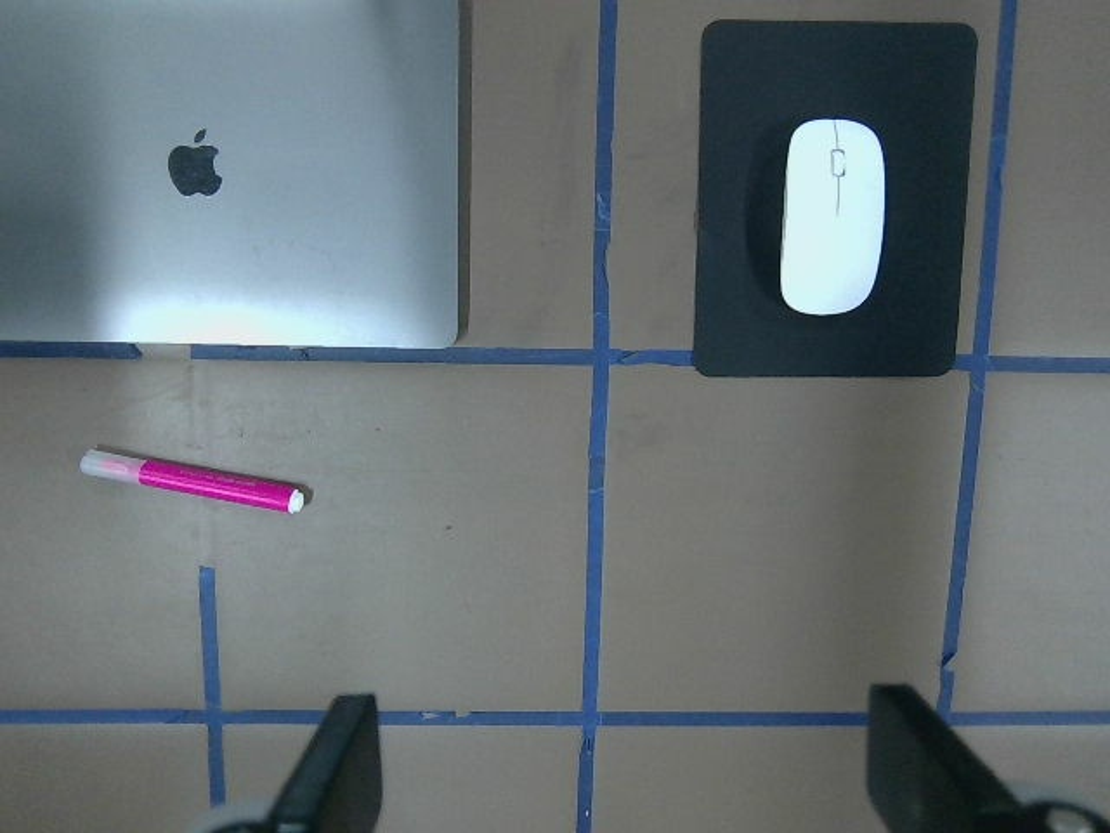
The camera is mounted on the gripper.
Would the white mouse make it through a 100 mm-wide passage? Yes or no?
yes
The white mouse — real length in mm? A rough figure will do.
113 mm
